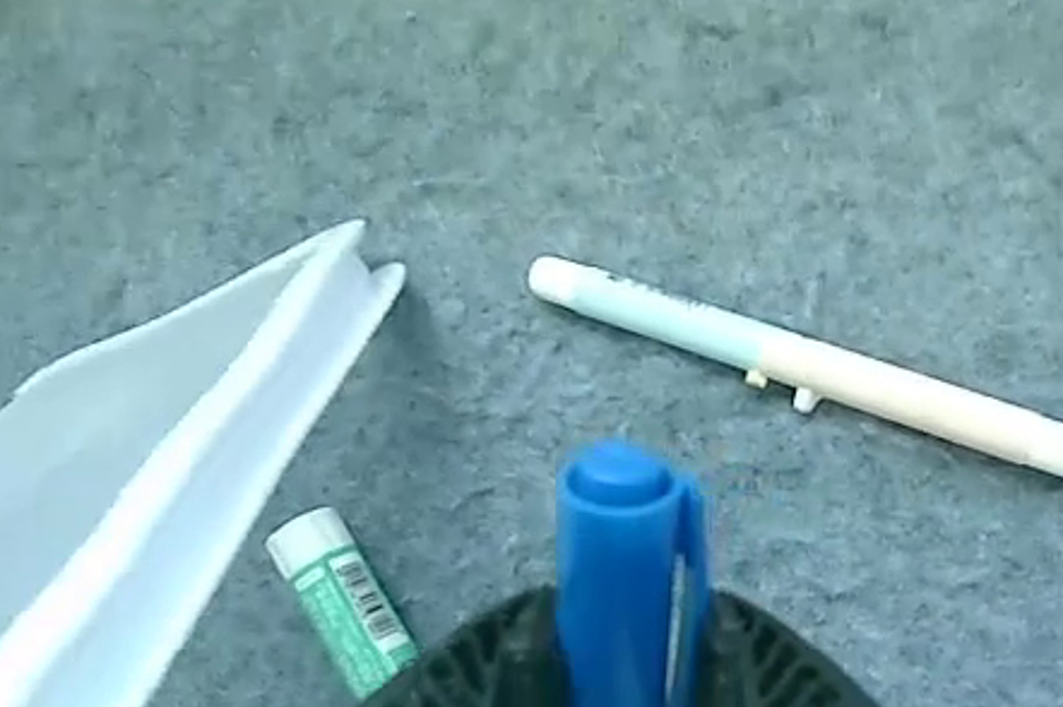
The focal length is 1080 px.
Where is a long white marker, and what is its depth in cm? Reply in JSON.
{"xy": [984, 424], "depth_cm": 24.0}
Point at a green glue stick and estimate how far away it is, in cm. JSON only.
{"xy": [366, 636], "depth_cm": 27.1}
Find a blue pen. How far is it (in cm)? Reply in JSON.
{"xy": [628, 515], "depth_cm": 11.0}
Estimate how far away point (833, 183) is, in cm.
26.1
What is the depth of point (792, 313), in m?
0.262
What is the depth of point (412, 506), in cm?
28.9
